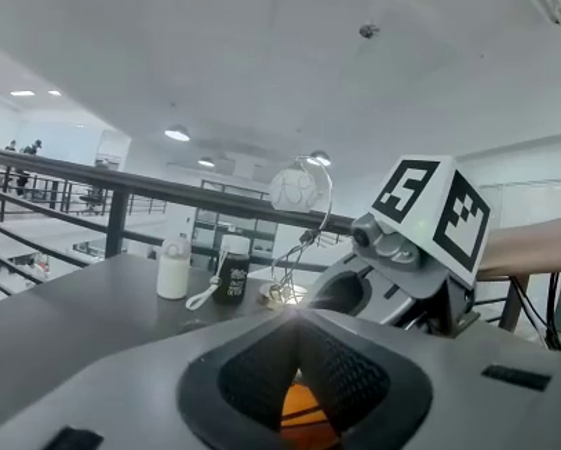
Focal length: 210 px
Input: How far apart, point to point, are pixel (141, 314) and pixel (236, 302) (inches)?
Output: roughly 8.3 in
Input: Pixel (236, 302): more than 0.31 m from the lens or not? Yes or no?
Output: Yes
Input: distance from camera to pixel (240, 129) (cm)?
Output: About 467.0 cm from the camera.
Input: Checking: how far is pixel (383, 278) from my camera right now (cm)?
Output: It's 14.2 cm away.
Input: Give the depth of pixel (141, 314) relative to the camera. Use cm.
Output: About 36.0 cm from the camera.
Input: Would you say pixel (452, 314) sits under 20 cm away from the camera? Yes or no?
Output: Yes
